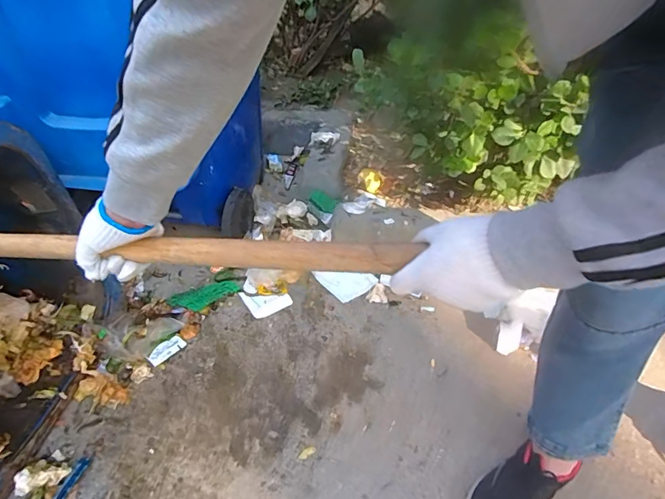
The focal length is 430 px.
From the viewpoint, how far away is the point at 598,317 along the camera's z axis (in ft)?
1.726

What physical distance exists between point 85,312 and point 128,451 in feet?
1.251

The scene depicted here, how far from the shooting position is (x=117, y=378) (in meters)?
0.946

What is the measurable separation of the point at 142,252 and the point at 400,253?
303mm

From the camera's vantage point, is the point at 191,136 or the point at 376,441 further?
the point at 376,441

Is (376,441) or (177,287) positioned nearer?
(376,441)

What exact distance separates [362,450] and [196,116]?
29.44 inches

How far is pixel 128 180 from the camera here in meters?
0.422

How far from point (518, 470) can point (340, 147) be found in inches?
42.86

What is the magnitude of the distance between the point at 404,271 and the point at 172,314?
0.832 m

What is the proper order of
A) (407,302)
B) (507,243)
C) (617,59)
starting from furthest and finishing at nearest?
(407,302), (617,59), (507,243)

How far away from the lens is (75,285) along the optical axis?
104.7cm

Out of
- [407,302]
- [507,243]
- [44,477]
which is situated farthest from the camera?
[407,302]

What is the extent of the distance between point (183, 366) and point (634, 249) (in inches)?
37.09

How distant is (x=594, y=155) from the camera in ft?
1.544

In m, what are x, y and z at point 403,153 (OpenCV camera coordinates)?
(0.238, -0.343, 1.597)

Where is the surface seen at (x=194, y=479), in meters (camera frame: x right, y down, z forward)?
(-0.279, 0.460, 0.811)

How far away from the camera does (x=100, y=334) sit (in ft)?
3.201

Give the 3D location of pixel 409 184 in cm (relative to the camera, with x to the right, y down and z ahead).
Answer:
(23.8, -21.0, 146.0)

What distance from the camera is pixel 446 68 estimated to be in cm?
99.8

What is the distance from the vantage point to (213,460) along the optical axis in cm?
84.0

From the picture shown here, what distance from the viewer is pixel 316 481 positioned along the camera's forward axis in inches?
32.32

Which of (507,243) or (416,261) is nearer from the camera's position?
(507,243)
